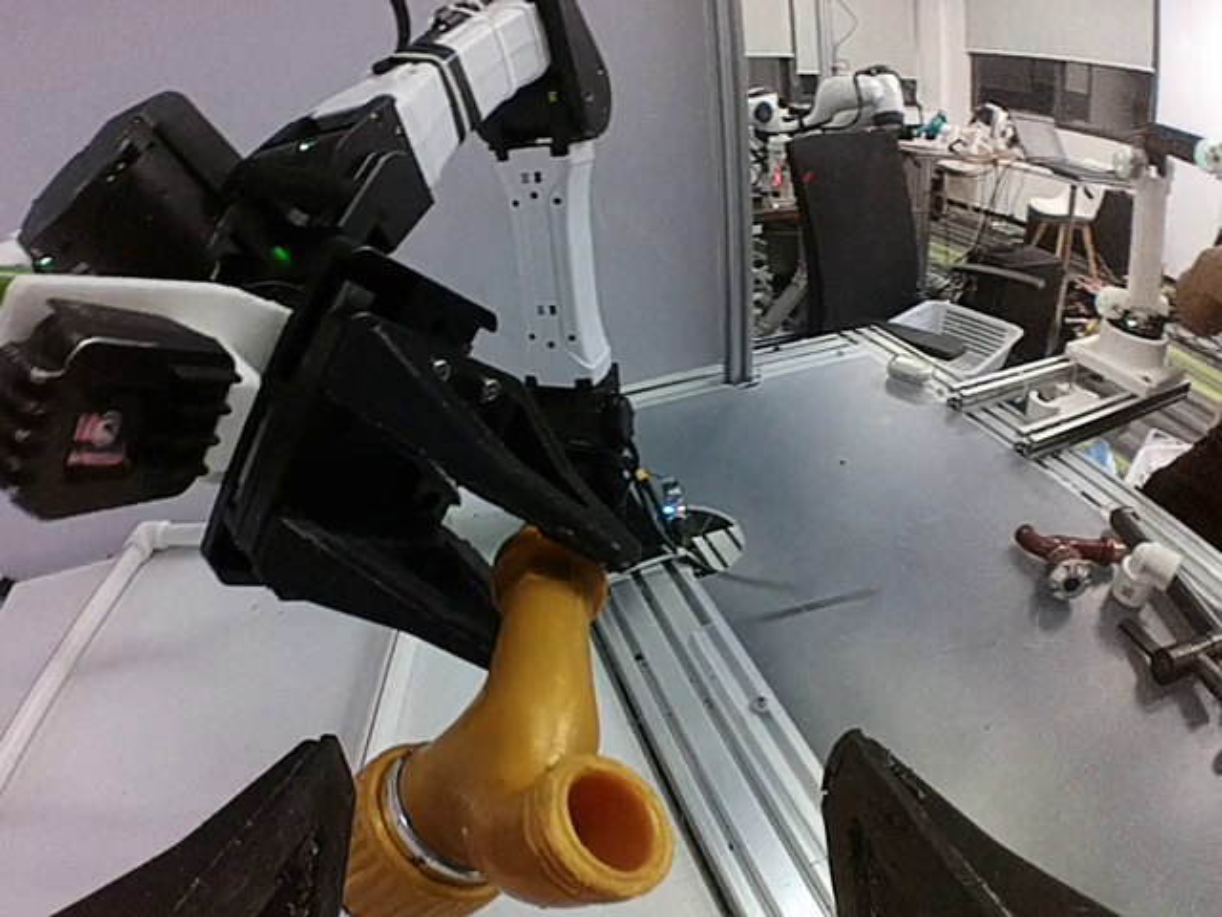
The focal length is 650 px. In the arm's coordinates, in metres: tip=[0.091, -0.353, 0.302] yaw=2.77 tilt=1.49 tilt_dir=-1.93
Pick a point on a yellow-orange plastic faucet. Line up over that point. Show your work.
Yellow-orange plastic faucet: pixel (510, 807)
Going straight down, the gripper lands at: (597, 775)
Offset right in the image ≈ -0.013 m
Offset up in the image ≈ -0.008 m
Image right, in the arm's axes = (cos(yaw), sin(yaw)) = (cos(2.77), sin(2.77)) = (-0.932, 0.363)
Image up, in the arm's axes = (-sin(yaw), cos(yaw)) = (-0.363, -0.932)
Move = offset right * image right + offset up * image up = -0.013 * (-0.932, 0.363) + (-0.008) * (-0.363, -0.932) = (0.015, 0.003) m
Goal = tip + move = (0.091, -0.353) + (0.015, 0.003) = (0.106, -0.350) m
Length of the move = sqrt(0.015^2 + 0.003^2) = 0.015 m
Already lined up (within 0.02 m)? 0.015 < 0.02, so yes
